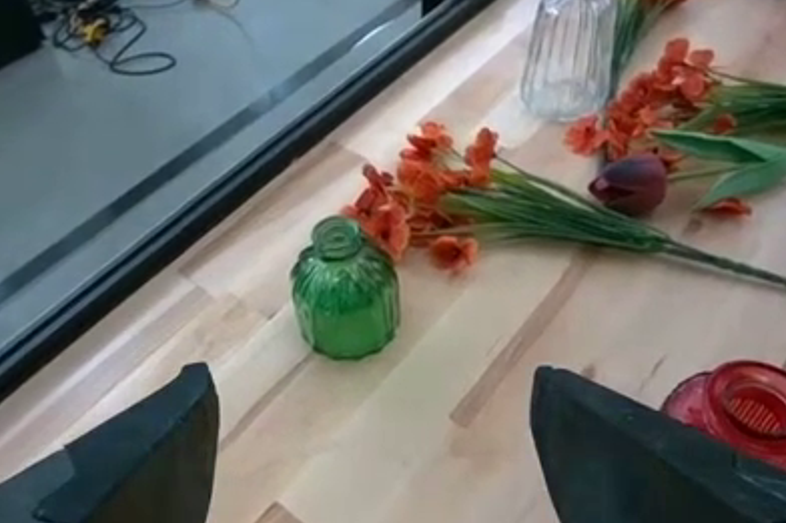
Prompt: hmm, the dark purple tulip bud at 630,183... left of my hand or right?
Response: Right.

Prompt: How far forward along the gripper's axis does the dark purple tulip bud at 630,183 sit relative to the gripper's fingertips? A rough figure will do.
Response: 13in.

